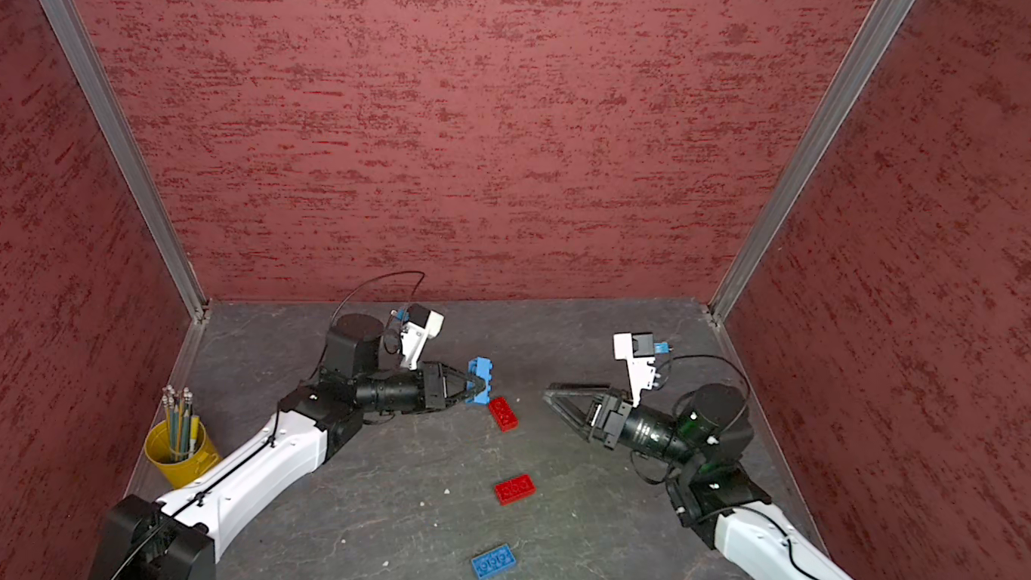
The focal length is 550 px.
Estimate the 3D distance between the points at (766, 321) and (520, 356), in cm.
50.2
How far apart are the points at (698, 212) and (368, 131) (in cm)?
65.7
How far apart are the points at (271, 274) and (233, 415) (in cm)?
33.6
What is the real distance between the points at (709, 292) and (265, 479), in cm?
110.0
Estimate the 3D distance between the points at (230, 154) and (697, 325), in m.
1.022
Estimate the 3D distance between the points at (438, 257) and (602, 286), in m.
0.373
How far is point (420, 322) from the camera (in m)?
0.729
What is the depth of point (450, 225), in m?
1.099
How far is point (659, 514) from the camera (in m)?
0.929
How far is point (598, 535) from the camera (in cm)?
90.8
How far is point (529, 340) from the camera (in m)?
1.178
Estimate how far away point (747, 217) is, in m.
1.087
